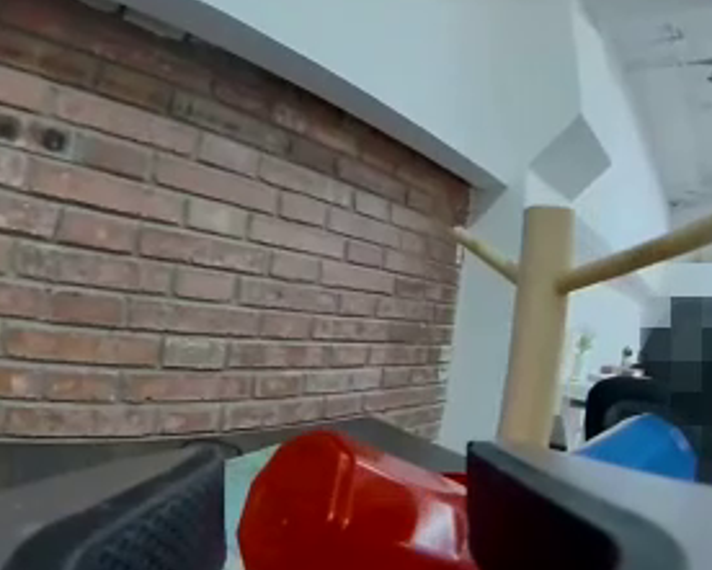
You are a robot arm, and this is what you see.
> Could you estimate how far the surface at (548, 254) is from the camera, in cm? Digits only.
14
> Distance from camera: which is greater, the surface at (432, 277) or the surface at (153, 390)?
surface at (432, 277)
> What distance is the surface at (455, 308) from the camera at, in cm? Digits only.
117
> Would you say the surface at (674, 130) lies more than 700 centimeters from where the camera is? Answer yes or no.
No
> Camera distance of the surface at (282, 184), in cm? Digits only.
73
